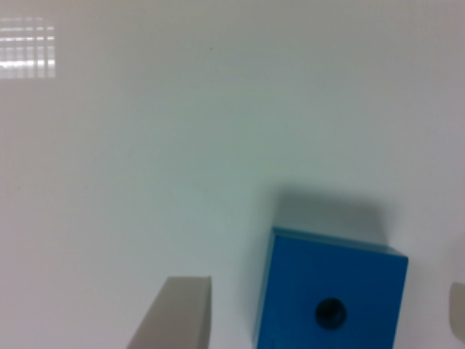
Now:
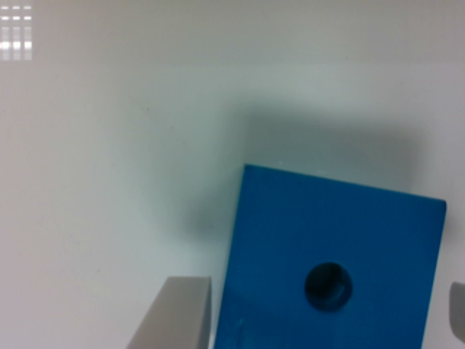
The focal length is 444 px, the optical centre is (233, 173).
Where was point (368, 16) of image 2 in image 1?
[357, 123]
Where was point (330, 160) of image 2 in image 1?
[332, 222]
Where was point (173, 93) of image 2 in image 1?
[223, 177]
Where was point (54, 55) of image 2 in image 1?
[142, 153]
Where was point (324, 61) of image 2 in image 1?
[327, 154]
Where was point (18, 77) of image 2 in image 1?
[117, 168]
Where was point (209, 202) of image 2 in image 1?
[248, 252]
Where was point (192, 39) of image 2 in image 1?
[235, 141]
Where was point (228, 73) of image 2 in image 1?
[260, 163]
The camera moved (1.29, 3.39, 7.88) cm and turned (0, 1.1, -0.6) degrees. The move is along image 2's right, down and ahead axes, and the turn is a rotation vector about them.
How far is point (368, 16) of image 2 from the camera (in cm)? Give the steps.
Same point in image 1: (357, 123)
Lens distortion: small
Without the rotation = (357, 123) rotated by (0, -1.1, 0.6) degrees = (348, 125)
Parallax in y = 125 - 16 = 109 px
Pixels from centre = 125 - 173 = -48 px
Depth = (focal length * move down - pixels from centre * move ahead) / parallax = (444 * 3.39 - (-48) * 7.88) / 109 = (1505.16 - (-378.24)) / 109 = 1883.4 / 109 = 17.3 cm
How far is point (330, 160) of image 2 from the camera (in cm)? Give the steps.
Same point in image 1: (332, 222)
Lens distortion: small
Without the rotation = (332, 222) rotated by (0, -1.1, 0.6) degrees = (323, 223)
Parallax in y = 223 - 160 = 63 px
Pixels from centre = 223 - 173 = 50 px
Depth = (focal length * move down - pixels from centre * move ahead) / parallax = (444 * 3.39 - 50 * 7.88) / 63 = (1505.16 - 394) / 63 = 1111.16 / 63 = 17.6 cm
